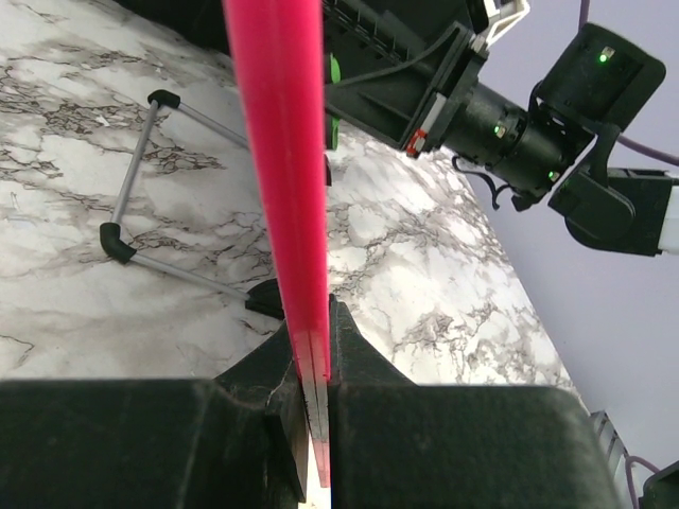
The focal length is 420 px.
Q1. Do you think the spot at (96,169) or the spot at (246,388) is closer to the camera? Format: JSON
A1. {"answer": "spot at (246,388)"}

Q2. Which is closer to the camera if you compare the spot at (118,173) and the spot at (277,442)? Format: JSON
A2. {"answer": "spot at (277,442)"}

Q3. Could you estimate how far the spot at (626,344) is from the camera (inches)? Format: JSON
A3. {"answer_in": 25.6}

Q4. What is the depth value of the spot at (646,48) (inches)? Format: JSON
A4. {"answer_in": 24.3}

Q5. Calculate the distance from the spot at (246,388) to the spot at (646,48). Measure in inches. Format: JSON
A5. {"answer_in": 31.4}

Q6. Estimate the distance between the camera and the spot at (170,258). Measure in inches. Format: JSON
A6. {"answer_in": 10.4}

